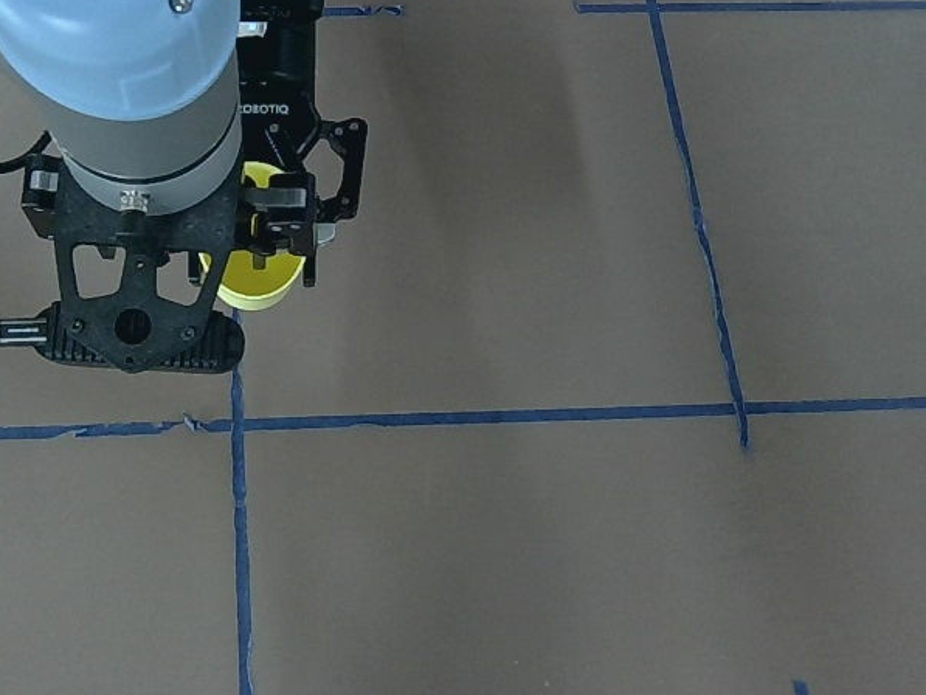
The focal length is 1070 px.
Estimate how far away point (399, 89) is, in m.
0.970
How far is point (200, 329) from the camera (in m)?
0.439
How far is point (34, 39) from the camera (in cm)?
30.2
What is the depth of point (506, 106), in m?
0.965
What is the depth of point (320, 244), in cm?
66.2
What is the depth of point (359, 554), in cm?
79.3
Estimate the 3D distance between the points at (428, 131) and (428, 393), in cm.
24.8
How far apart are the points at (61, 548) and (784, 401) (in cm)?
57.8
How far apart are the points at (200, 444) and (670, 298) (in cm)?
40.8
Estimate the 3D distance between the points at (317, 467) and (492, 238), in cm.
25.3
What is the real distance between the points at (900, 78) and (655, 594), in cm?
56.0
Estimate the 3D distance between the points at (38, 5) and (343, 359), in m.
0.585
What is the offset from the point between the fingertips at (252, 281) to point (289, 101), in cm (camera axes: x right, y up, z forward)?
2.3, 11.3, 0.5
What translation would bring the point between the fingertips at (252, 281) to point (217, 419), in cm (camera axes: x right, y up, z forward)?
-3.6, -10.5, 16.9
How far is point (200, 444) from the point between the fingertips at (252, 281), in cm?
20.4
